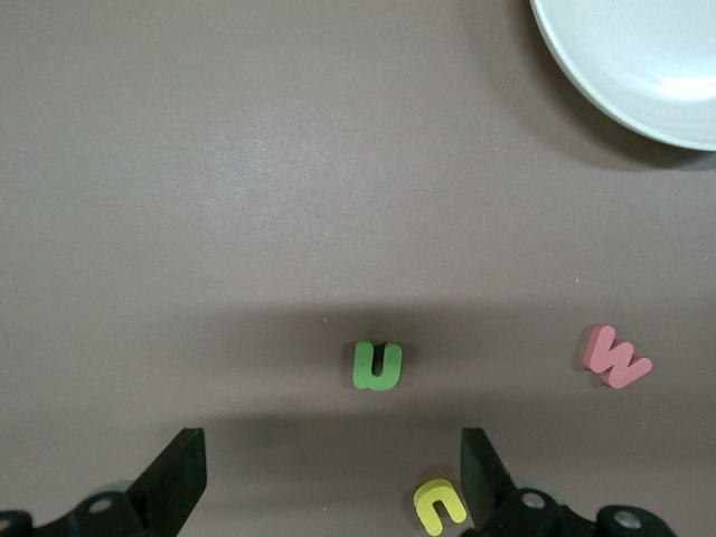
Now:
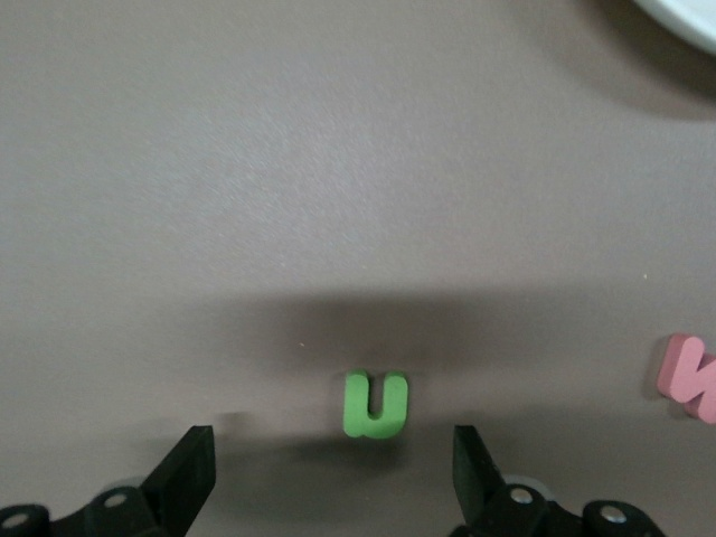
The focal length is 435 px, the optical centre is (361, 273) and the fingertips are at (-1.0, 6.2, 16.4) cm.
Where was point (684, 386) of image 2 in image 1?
[600, 361]
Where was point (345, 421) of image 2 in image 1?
[354, 377]
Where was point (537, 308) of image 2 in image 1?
[499, 301]
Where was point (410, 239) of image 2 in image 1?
[408, 245]
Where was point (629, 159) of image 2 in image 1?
[569, 194]
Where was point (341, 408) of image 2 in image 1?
[352, 368]
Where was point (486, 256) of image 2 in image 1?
[463, 261]
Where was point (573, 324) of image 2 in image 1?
[525, 315]
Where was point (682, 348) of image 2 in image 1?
[600, 334]
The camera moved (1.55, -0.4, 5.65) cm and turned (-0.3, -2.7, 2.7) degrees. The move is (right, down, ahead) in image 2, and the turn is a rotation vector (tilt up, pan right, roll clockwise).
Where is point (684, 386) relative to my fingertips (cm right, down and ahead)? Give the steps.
In image 1: (600, 361)
Lens distortion: small
With the camera's turn undone = (600, 361) rotated by (0.3, 2.7, -2.7) degrees = (631, 349)
Shift in x = 631 - 684 = -53 px
Pixels from centre = 631 - 361 = 270 px
Depth = (focal length * move right - pixels from centre * move ahead) / shift = (435 * 1.55 - 270 * 5.65) / (-53) = (674.25 - 1525.5) / (-53) = -851.25 / (-53) = 16.1 cm
Right of the camera: about 12.1 cm
Down from the camera: about 4.3 cm
From the fingertips = (right, down, depth) - fingertips = (12.1, 4.3, 16.1) - (-1.0, 6.2, 16.4) = (13.1, -1.9, -0.3) cm
Is that point where the fingertips would close? no
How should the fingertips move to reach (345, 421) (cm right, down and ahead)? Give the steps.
In image 1: (354, 377)
Lens distortion: small
With the camera's turn undone = (354, 377) rotated by (0.3, 2.7, -2.7) degrees = (379, 374)
Shift in y = 374 - 421 = -47 px
Pixels from centre = 374 - 273 = 101 px
Depth = (focal length * move down - pixels from centre * move ahead) / shift = (435 * (-0.4) - 101 * 5.65) / (-47) = (-174 - 570.65) / (-47) = -744.65 / (-47) = 15.8 cm
Right of the camera = (x - centre x) * depth / focal length = (345 - 361) * 15.8 / 435 = -0.6 cm
Down from the camera = (y - centre y) * depth / focal length = (421 - 273) * 15.8 / 435 = 5.4 cm
From the fingertips = (right, down, depth) - fingertips = (-0.6, 5.4, 15.8) - (-1.0, 6.2, 16.4) = (0.4, -0.8, -0.6) cm
Is that point where the fingertips would close? yes
